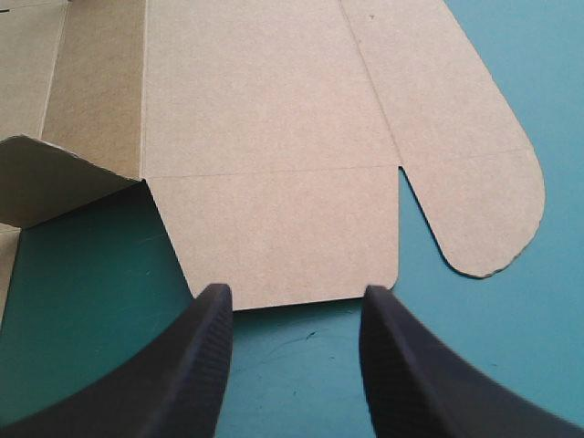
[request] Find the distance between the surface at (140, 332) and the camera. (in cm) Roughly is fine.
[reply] ~27cm
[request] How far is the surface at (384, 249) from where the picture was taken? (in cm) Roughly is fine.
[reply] ~29cm
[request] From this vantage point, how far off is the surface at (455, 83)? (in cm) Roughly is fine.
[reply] ~38cm
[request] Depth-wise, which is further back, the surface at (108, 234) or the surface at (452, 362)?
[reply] The surface at (108, 234)
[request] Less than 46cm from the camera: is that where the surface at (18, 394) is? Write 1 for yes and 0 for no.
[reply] 1
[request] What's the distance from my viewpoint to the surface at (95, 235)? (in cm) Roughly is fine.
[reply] ~31cm
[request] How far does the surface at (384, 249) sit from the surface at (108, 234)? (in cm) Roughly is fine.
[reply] ~19cm
